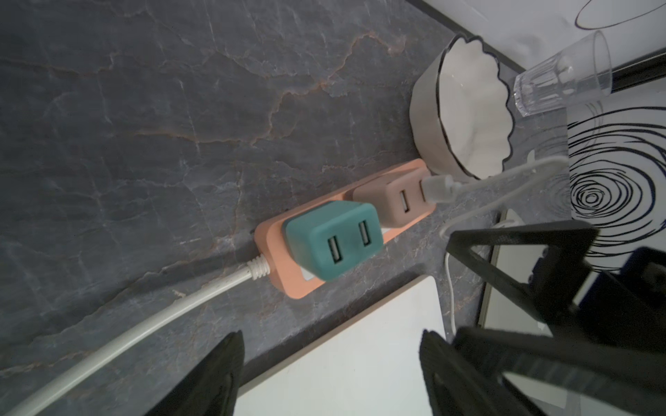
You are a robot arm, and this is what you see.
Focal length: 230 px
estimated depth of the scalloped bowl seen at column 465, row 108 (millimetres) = 287
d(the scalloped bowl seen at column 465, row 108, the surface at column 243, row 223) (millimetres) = 289
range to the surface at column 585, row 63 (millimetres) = 306
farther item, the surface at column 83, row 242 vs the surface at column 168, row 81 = surface at column 168, row 81
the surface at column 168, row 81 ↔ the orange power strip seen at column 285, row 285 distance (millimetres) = 138
